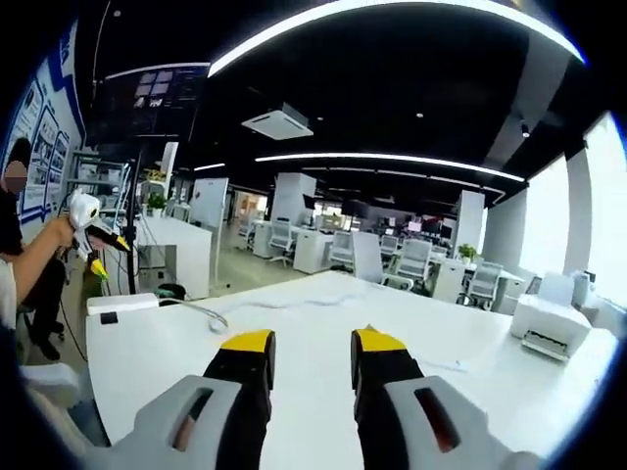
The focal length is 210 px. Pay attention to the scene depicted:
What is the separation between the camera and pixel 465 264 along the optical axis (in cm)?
268.7

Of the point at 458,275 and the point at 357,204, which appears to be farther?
the point at 357,204

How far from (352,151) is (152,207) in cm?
377.2

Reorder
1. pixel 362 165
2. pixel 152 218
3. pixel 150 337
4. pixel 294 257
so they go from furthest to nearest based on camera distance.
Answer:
pixel 362 165 > pixel 294 257 > pixel 152 218 > pixel 150 337

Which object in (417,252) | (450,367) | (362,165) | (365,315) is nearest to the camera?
(450,367)

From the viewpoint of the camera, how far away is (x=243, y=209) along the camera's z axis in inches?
194.75

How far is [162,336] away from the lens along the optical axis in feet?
1.03

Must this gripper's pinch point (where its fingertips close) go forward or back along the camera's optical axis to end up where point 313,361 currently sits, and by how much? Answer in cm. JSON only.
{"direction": "forward", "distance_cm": 24.9}

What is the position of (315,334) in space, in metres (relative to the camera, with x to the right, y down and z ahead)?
(0.008, 0.249, 0.493)

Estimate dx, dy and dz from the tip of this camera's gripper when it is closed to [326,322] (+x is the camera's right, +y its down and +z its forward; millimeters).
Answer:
(29, 192, 439)

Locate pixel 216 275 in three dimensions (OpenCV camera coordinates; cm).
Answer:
(-118.2, 46.1, 229.7)

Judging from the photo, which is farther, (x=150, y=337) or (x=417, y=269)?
(x=417, y=269)

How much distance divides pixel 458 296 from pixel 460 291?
0.343 ft

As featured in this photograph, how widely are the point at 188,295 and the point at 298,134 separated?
3.03m

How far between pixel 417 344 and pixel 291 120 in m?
3.21

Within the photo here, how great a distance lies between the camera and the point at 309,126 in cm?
313.9

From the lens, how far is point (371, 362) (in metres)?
0.07

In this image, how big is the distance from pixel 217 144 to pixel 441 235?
611.5 cm

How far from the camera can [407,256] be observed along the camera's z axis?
2.92 metres

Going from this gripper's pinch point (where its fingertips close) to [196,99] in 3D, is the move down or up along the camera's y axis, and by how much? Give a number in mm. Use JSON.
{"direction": "up", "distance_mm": 584}

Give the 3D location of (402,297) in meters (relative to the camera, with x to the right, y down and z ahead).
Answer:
(0.421, 0.280, 0.883)

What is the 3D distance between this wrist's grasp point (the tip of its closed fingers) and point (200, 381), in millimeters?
92

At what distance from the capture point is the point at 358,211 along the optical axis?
14.163ft

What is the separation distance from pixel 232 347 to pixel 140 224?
2266mm

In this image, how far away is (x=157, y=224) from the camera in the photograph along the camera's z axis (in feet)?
6.16

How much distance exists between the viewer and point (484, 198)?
3980 mm

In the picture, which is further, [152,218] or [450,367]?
[152,218]
